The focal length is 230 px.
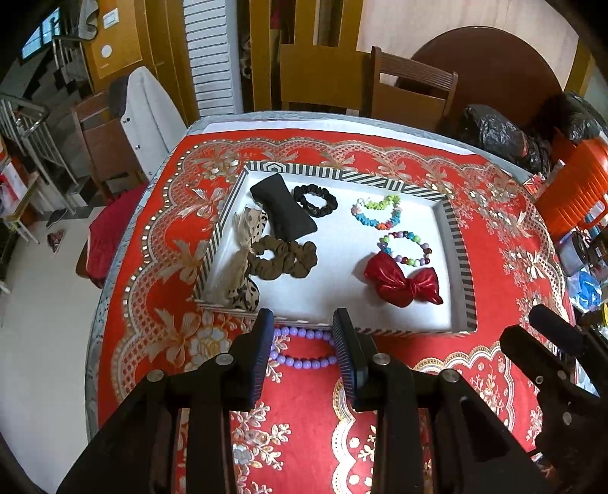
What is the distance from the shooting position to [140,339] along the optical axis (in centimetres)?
22.3

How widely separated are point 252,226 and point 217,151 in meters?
0.24

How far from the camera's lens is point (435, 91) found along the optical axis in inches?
27.87

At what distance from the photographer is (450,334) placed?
0.729ft

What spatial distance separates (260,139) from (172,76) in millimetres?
765

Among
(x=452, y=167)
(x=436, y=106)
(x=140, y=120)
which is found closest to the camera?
(x=452, y=167)

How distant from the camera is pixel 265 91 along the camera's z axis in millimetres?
840

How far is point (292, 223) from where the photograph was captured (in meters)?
0.29

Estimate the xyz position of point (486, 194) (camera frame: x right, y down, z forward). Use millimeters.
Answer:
(418, -139, 404)

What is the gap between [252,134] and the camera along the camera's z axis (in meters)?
0.44

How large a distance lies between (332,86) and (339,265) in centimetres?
83.7

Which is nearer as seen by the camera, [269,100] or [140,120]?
[140,120]

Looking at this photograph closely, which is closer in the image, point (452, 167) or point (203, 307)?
point (203, 307)

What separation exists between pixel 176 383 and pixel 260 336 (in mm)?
42

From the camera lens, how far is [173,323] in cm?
23.9

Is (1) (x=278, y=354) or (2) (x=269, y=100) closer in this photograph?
(1) (x=278, y=354)

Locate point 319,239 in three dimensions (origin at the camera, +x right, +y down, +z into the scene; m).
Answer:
(0.019, -0.021, 0.308)

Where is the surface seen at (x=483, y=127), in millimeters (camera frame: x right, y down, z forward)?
(653, -468, 569)

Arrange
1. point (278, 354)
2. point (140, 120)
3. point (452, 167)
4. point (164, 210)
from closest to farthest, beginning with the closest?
point (278, 354) → point (164, 210) → point (452, 167) → point (140, 120)

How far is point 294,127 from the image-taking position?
0.46m

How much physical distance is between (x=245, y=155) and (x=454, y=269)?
405mm

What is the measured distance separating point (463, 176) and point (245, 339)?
559 mm

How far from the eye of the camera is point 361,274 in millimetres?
285
